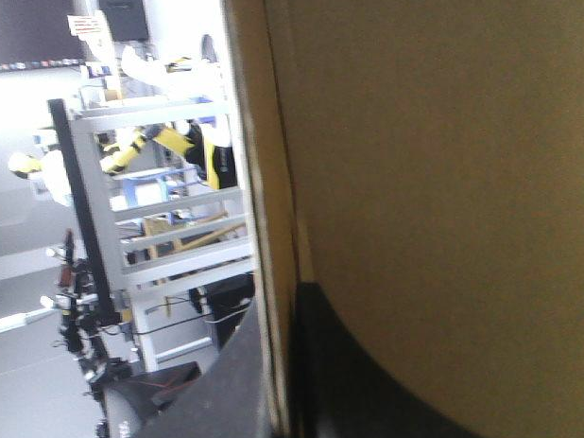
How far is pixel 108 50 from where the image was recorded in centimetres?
297.2

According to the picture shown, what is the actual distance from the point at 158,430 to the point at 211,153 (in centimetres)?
242.9

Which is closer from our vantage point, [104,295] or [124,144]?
[104,295]

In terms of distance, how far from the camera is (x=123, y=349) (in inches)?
84.94

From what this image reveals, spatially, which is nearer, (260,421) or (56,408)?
(260,421)

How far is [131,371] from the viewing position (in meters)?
2.007

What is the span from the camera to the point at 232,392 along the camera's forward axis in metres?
0.073

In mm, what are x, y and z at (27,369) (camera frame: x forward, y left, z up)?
(3711, 2057, -1169)

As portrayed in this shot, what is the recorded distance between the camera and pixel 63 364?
370.9 centimetres

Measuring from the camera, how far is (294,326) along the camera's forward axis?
0.348 ft

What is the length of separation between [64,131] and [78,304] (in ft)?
2.459

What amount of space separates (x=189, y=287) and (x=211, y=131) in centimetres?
88.3

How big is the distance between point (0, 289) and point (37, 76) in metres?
2.213

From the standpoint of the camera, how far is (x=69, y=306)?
1768mm

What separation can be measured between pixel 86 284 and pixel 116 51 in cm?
195.0

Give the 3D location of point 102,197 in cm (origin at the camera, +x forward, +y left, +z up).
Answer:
(144.0, 58.5, 6.8)

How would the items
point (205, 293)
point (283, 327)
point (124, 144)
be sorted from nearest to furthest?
1. point (283, 327)
2. point (205, 293)
3. point (124, 144)

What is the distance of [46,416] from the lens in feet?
10.700

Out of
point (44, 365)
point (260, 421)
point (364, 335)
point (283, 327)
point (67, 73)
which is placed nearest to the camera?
point (260, 421)

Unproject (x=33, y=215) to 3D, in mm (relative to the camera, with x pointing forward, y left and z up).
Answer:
(5024, 2771, 43)

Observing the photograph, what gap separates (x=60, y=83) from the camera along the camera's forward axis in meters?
4.793

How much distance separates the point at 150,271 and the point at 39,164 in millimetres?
1445

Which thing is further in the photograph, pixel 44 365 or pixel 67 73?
pixel 67 73
